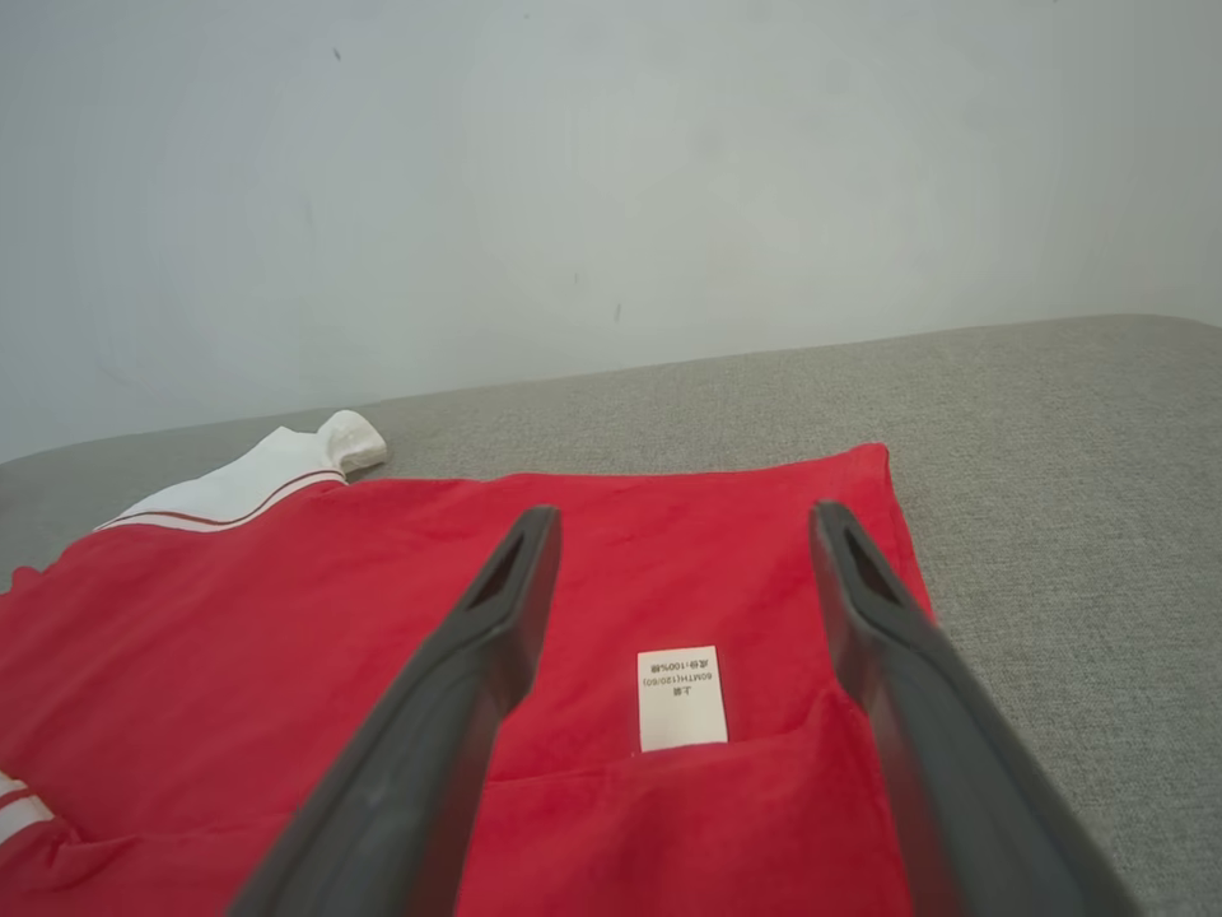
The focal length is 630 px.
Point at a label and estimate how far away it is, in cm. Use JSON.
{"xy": [682, 701], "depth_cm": 19.5}
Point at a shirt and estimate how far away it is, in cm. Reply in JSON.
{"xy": [336, 597], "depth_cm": 26.0}
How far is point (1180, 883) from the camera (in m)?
0.14
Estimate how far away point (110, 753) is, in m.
0.21
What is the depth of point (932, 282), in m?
0.56
